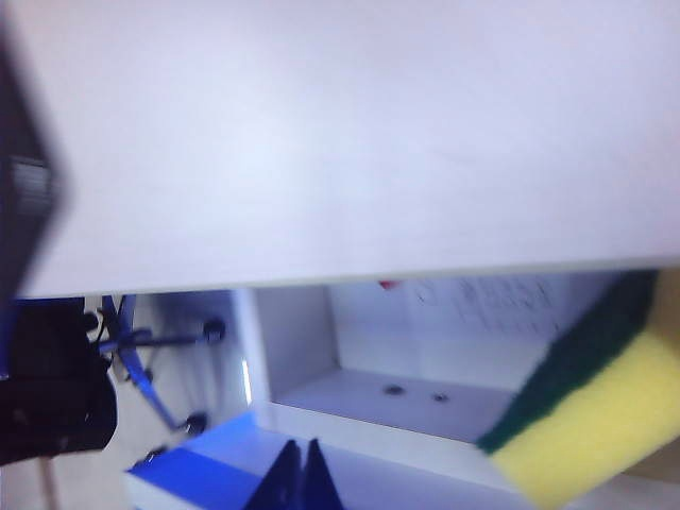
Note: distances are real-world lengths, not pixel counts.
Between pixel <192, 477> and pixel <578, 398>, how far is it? Approx. 193 millimetres
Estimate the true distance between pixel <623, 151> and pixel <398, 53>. Approx. 41 millimetres
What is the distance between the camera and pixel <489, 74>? Approx. 78 millimetres
